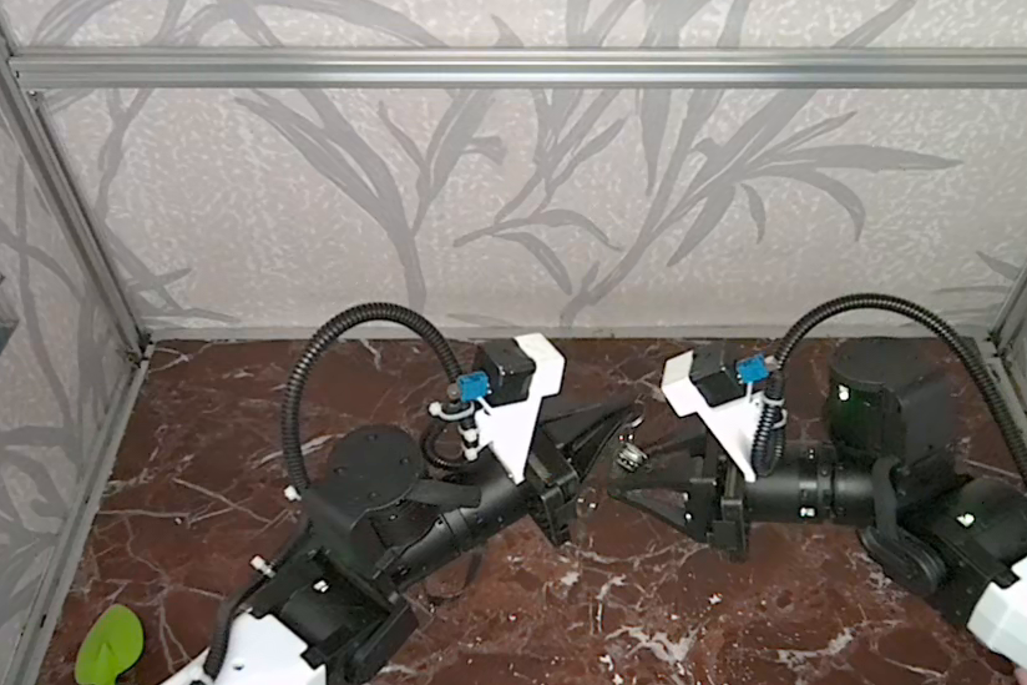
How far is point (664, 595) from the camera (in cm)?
99.5
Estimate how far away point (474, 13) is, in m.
0.945
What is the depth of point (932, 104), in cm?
103.0
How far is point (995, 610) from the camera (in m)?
0.515
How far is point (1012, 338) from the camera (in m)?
1.262
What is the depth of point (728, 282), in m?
1.218
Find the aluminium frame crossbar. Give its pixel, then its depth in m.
(30, 69), 0.942 m
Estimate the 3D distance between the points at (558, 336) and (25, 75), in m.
0.688
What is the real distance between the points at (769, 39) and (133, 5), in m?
0.655
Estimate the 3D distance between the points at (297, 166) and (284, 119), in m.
0.068
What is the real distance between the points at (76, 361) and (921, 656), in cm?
104.1
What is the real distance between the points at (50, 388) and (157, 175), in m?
0.282
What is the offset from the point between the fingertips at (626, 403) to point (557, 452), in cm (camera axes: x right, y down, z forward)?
-5.0, 3.2, -4.7
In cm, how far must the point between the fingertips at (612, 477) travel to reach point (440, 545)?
15.1
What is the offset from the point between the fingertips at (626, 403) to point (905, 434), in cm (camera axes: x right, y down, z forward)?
15.4, 2.0, -10.4
